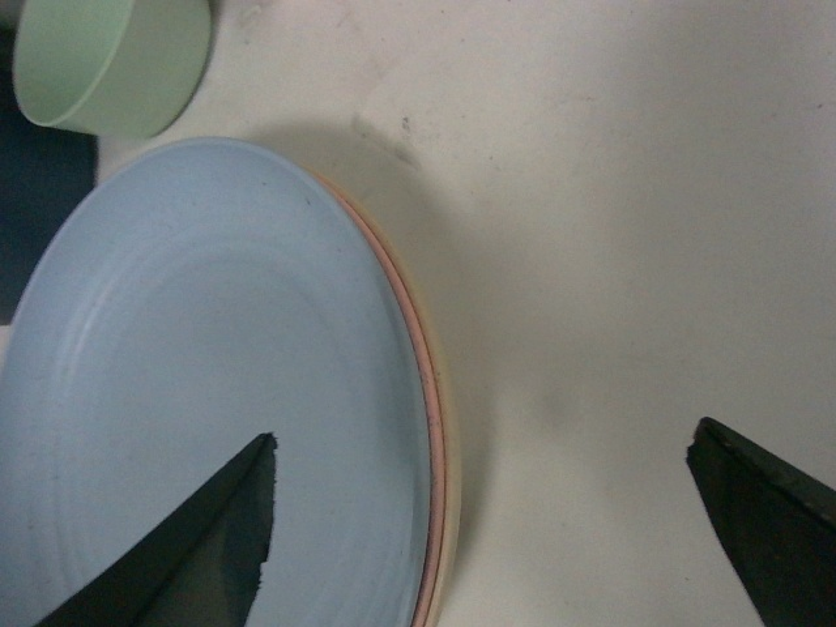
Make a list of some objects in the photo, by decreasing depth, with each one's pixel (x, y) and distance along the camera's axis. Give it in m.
- dark blue object: [45, 173], 0.278 m
- light green cup: [143, 112], 0.246 m
- light blue plate: [208, 297], 0.217 m
- beige plate: [446, 463], 0.137 m

